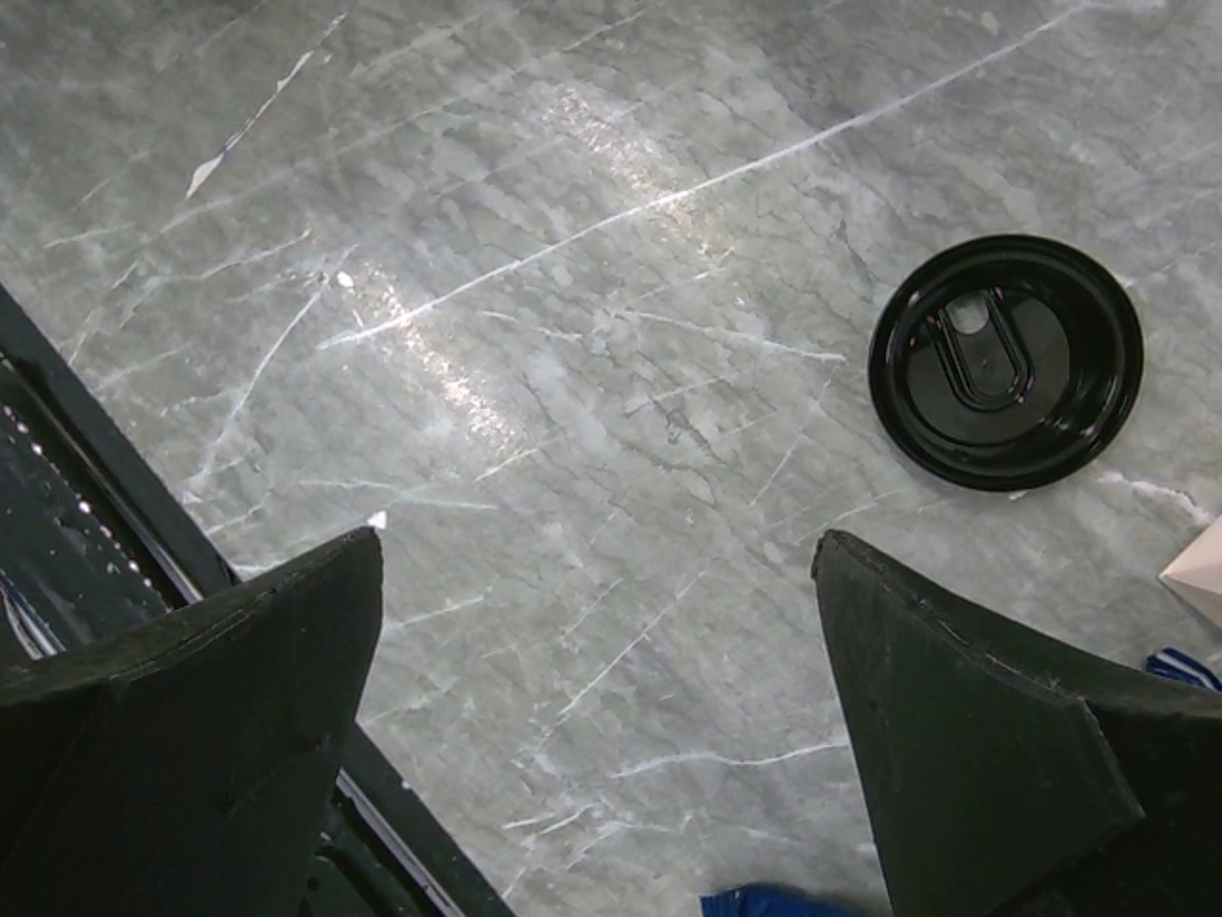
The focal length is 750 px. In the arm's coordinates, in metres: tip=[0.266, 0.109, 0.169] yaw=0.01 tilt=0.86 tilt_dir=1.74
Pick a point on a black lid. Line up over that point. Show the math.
Black lid: pixel (1007, 344)
Going straight down, the gripper lands at: (687, 488)
Error right in the image ≈ 0.119 m
Error up in the image ≈ 0.055 m
Image right, in the arm's axes = (cos(yaw), sin(yaw)) = (cos(0.01), sin(0.01)) = (1.000, 0.010)
Image up, in the arm's axes = (-sin(yaw), cos(yaw)) = (-0.010, 1.000)
Move = error right × image right + error up × image up = 0.119 × (1.000, 0.010) + 0.055 × (-0.010, 1.000) = (0.118, 0.056) m
New position = tip + move = (0.266, 0.109) + (0.118, 0.056) = (0.384, 0.165) m
Distance to move = √(0.118² + 0.056²) = 0.131 m
Lined up already (within 0.02 m)? 0.131 ≥ 0.02, so no
